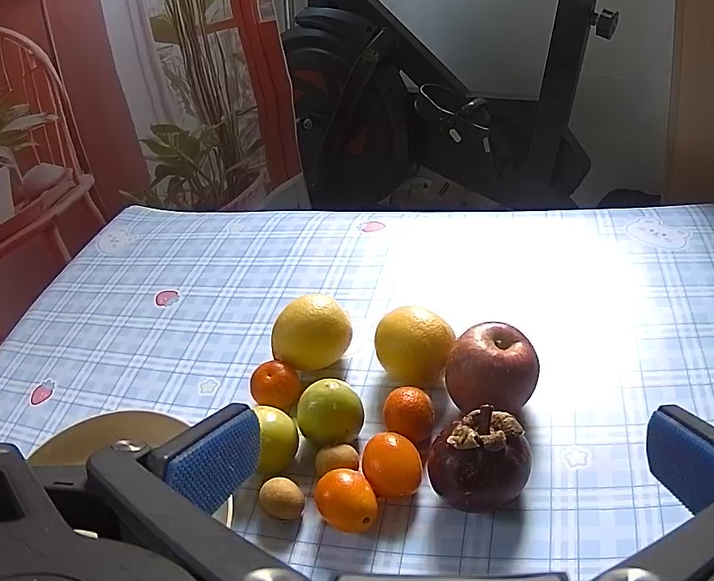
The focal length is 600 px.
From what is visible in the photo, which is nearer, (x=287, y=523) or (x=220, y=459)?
(x=220, y=459)

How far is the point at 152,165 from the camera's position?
1.115 m

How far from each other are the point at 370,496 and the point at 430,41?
4.394 ft

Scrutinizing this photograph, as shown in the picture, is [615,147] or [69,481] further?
[615,147]

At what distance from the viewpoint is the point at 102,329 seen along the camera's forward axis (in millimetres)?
568

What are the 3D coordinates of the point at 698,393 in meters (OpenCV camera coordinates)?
(0.240, 0.077, 0.380)

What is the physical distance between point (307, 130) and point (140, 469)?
1.402 metres

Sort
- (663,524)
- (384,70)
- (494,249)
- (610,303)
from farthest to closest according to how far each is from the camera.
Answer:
(384,70) → (494,249) → (610,303) → (663,524)

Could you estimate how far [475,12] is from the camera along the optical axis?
4.363ft

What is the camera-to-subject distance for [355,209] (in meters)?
1.508

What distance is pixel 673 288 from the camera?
47.3cm

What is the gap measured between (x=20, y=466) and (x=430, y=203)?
55.29 inches

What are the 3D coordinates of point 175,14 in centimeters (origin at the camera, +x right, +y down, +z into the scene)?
(-35.9, -51.1, 103.4)

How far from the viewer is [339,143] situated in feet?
4.677

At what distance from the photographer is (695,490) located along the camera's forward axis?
10.1 centimetres

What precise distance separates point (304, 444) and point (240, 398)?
2.99 inches

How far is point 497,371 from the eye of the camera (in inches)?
14.75
